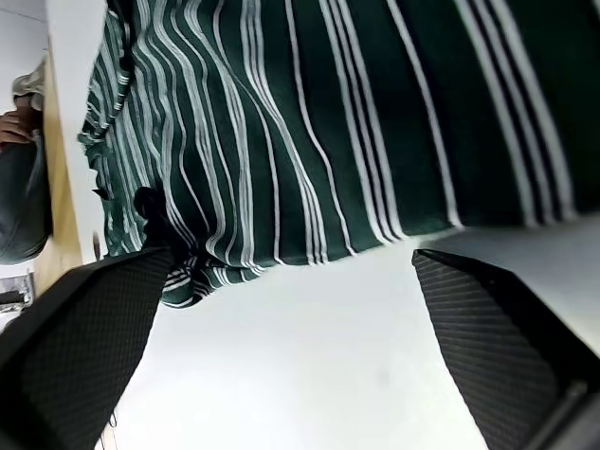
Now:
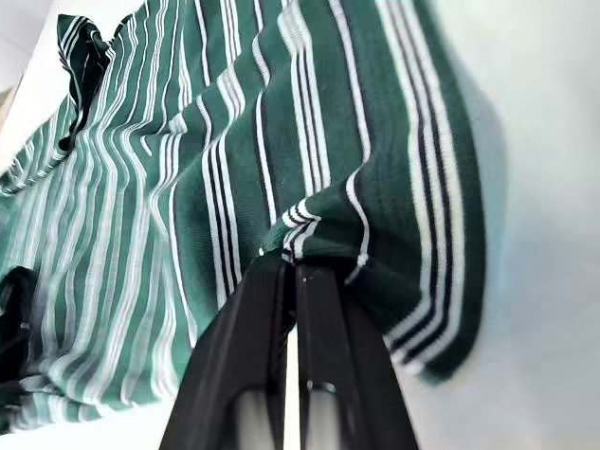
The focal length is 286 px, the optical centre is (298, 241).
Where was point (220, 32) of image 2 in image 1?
out of view
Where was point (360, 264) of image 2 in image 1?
moved
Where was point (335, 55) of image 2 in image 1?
out of view
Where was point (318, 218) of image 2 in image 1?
moved
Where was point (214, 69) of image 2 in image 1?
out of view
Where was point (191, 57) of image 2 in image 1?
out of view
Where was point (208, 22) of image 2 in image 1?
out of view
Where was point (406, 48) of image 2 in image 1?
out of view
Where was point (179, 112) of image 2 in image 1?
out of view
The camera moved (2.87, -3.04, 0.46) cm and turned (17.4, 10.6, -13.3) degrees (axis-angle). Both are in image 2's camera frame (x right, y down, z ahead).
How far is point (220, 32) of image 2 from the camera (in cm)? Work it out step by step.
Match in image 1: out of view, so can't triangulate
Depth by eye: about 17.7 cm
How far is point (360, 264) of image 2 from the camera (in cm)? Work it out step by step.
Match in image 1: it moved, so can't triangulate
Depth by eye: about 8.3 cm
